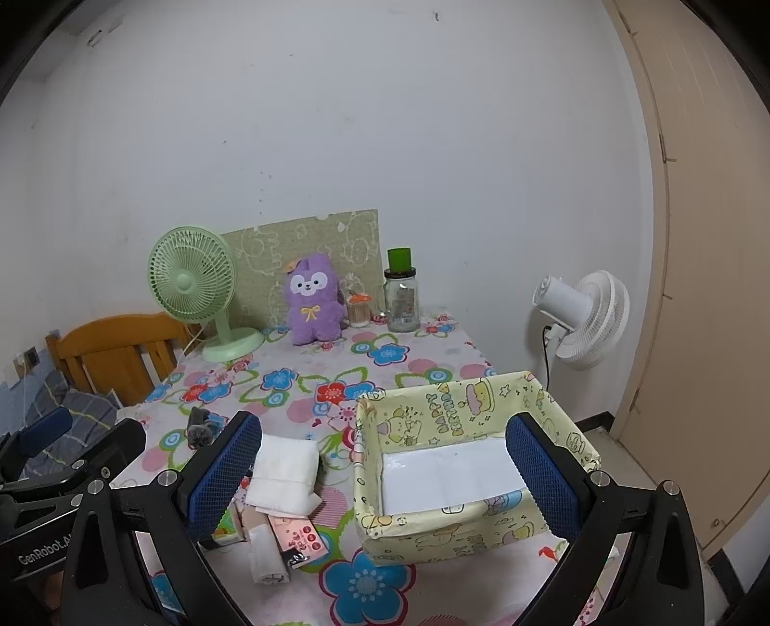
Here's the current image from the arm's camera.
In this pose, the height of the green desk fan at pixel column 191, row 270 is 12 in.
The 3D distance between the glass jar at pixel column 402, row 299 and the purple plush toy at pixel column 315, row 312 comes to 8 in.
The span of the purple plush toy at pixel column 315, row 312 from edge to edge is 5 in.
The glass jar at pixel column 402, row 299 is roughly 3 in across.
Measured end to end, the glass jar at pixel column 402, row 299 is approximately 5 in.
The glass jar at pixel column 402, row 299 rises 5 in from the work surface.
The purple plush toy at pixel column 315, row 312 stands 6 in high.
